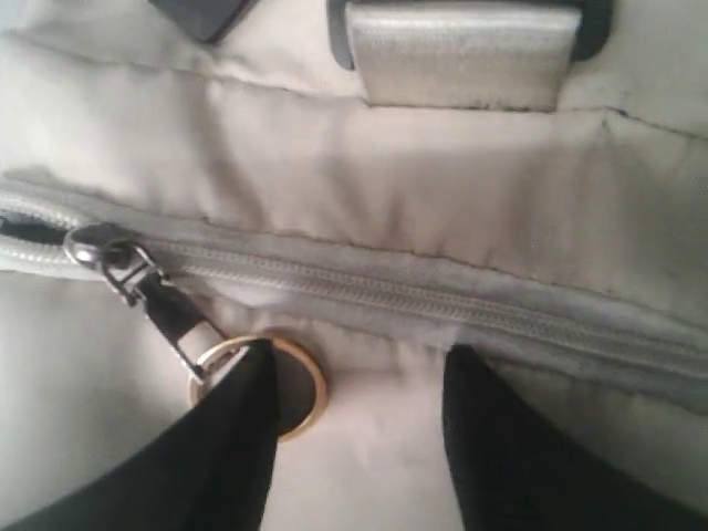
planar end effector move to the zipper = 0.008m left and 0.027m up
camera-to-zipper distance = 0.110m
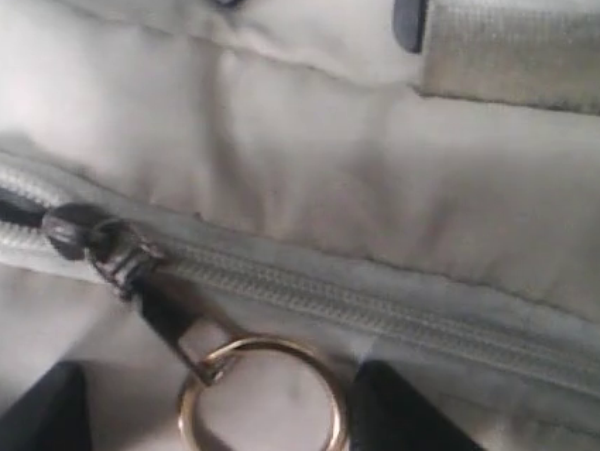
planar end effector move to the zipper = 0.032m left and 0.037m up
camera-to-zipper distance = 0.118m
